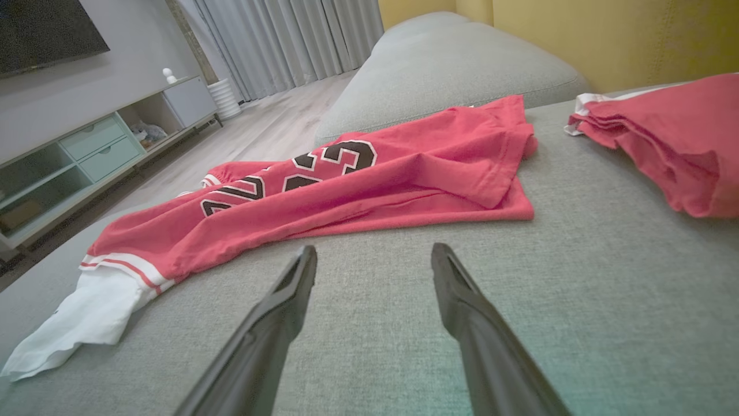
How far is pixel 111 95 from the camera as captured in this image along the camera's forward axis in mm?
2123

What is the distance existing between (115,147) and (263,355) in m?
2.493

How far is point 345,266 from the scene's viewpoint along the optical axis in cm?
19.4

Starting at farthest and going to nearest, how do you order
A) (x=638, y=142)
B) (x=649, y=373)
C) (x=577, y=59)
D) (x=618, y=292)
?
(x=577, y=59), (x=638, y=142), (x=618, y=292), (x=649, y=373)

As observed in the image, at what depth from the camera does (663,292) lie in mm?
127

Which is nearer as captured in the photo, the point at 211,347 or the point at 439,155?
the point at 211,347

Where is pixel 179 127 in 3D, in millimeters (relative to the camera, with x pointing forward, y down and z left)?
(2376, -886, 1611)

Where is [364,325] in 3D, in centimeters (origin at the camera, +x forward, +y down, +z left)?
(15.8, 5.2, 0.3)

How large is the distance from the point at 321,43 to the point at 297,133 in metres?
1.987

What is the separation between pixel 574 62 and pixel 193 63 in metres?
3.529

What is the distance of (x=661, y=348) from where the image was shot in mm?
111

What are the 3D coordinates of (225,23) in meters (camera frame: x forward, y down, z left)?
(3.160, -2.378, 1.646)

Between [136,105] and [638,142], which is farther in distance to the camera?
[136,105]

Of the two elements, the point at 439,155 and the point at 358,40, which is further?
the point at 358,40

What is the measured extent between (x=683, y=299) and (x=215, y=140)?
111.83 inches

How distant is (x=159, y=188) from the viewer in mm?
1825

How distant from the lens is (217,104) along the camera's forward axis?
2.883 metres

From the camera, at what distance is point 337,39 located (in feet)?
10.390

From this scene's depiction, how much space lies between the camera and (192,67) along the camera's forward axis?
2.878m

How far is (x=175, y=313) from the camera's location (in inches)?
8.19

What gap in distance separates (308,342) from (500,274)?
11.5 centimetres

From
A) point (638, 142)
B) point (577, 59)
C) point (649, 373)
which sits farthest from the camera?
point (577, 59)

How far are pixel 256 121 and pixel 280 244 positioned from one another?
8.882 ft
